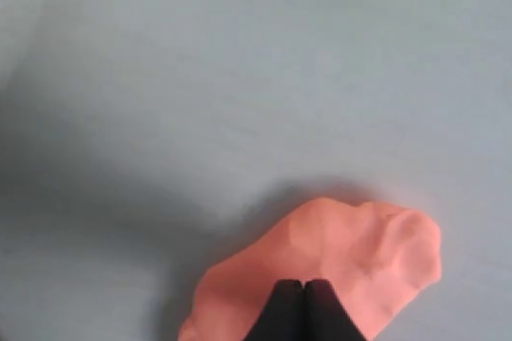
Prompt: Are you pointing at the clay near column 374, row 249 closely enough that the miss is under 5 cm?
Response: Yes.

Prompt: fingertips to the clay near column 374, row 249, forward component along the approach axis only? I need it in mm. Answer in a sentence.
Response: Moving straight along its axis, the tool tip reaches the level of the clay near column 374, row 249 after 13 mm.

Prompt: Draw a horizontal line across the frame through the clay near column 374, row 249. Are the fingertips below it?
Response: Yes.

